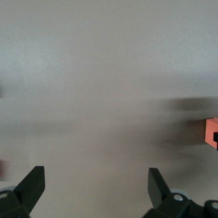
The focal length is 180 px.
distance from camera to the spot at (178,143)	0.442 meters
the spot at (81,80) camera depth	0.413 meters
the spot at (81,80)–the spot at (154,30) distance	0.198 meters
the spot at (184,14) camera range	0.381 meters
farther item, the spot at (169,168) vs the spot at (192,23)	the spot at (169,168)
